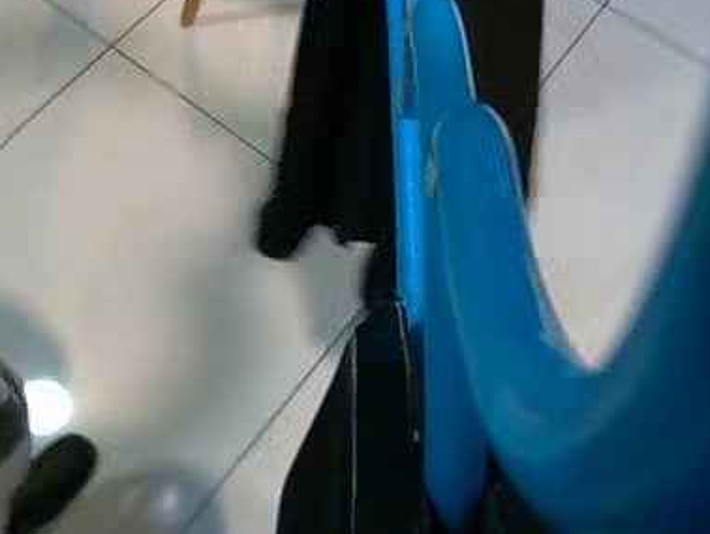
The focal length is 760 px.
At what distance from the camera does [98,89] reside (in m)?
1.000

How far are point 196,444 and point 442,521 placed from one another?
829mm

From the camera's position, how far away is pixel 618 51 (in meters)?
0.993

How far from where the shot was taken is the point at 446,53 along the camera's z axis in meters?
0.097

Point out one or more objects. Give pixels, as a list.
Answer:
- hanger (419, 134)
- garment (320, 59)

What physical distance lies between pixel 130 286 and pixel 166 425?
17.3cm

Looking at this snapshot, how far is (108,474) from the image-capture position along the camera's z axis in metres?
0.849

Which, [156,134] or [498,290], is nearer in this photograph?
[498,290]

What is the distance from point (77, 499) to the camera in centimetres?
84.6

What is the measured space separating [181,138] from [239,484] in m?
0.435

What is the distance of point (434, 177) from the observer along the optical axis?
7.5 centimetres

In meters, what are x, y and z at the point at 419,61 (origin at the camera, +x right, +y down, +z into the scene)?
(0.008, -0.027, 0.097)

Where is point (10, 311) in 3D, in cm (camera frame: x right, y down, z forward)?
(-41.2, 5.1, 90.8)

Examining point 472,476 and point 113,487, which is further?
point 113,487

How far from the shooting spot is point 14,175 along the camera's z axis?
0.965 metres

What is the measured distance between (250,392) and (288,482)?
815 mm

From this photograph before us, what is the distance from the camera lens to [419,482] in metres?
0.067

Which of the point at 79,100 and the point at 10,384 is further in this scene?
the point at 79,100
